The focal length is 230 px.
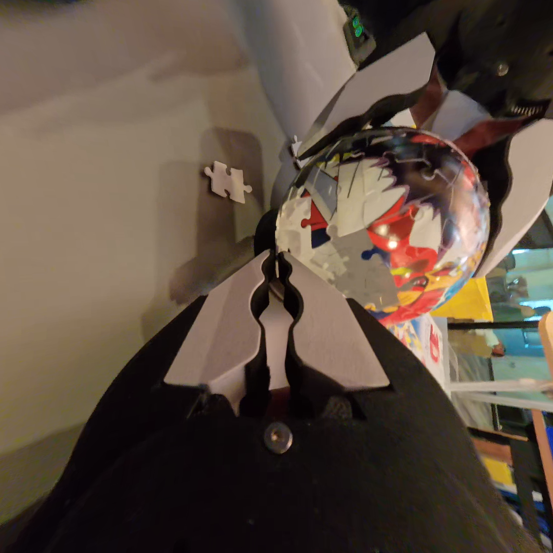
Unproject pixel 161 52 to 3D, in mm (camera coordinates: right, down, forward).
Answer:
(-76, -148, 155)

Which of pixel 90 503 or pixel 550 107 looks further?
pixel 550 107

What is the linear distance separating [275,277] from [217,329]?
0.101 metres

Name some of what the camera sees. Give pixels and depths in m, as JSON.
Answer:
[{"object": "ball", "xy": [380, 221], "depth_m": 0.106}, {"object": "black round stand", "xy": [263, 230], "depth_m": 0.190}]

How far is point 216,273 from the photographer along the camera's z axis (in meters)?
0.154

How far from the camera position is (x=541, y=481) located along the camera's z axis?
0.998m

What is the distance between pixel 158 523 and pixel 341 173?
0.130 m

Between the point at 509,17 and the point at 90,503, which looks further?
the point at 509,17

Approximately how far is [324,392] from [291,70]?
0.343 meters

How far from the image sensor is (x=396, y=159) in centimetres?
10.8

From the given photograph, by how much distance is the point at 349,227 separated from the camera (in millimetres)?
111

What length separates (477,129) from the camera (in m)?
0.159

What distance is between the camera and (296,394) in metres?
0.153

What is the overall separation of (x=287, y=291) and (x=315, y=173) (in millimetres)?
68

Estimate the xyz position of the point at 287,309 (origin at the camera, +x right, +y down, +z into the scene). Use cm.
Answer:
(0.5, 1.5, 11.0)

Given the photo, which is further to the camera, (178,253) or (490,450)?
(490,450)

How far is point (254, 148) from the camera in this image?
20.3 centimetres

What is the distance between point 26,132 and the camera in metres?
0.101
